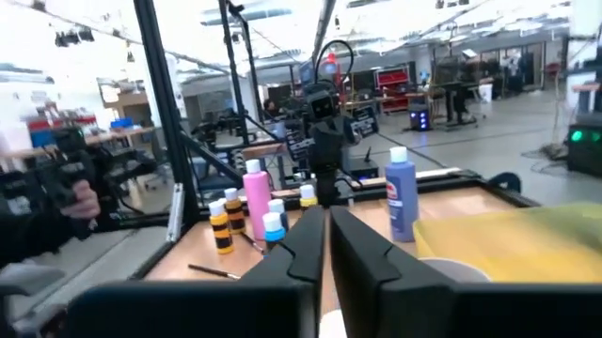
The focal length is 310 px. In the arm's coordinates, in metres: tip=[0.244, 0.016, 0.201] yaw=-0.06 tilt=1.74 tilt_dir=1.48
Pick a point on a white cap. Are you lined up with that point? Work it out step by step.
White cap: pixel (398, 150)
Where the gripper would land, going straight down: below the image
Error right in the image: about 0.147 m
Error up in the image: about 0.412 m
Image right, in the arm's axes = (cos(yaw), sin(yaw)) = (cos(-0.06), sin(-0.06)) = (0.998, -0.060)
Image up, in the arm's axes = (-sin(yaw), cos(yaw)) = (0.060, 0.998)
Move = error right * image right + error up * image up = 0.147 * (0.998, -0.060) + 0.412 * (0.060, 0.998) = (0.171, 0.402) m
New position = tip + move = (0.244, 0.016) + (0.171, 0.402) = (0.415, 0.418) m
Distance to move = sqrt(0.171^2 + 0.402^2) = 0.437 m
Lined up (within 0.02 m)? 0.437 >= 0.02, so no
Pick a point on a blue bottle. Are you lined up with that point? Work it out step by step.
Blue bottle: pixel (400, 170)
Where the gripper would land, going straight down: below the image
Error right in the image: about 0.141 m
Error up in the image: about 0.393 m
Image right, in the arm's axes = (cos(yaw), sin(yaw)) = (cos(-0.06), sin(-0.06)) = (0.998, -0.060)
Image up, in the arm's axes = (-sin(yaw), cos(yaw)) = (0.060, 0.998)
Move = error right * image right + error up * image up = 0.141 * (0.998, -0.060) + 0.393 * (0.060, 0.998) = (0.164, 0.384) m
New position = tip + move = (0.244, 0.016) + (0.164, 0.384) = (0.408, 0.400) m
Distance to move = sqrt(0.164^2 + 0.384^2) = 0.418 m
Lined up (within 0.02 m)? 0.418 >= 0.02, so no
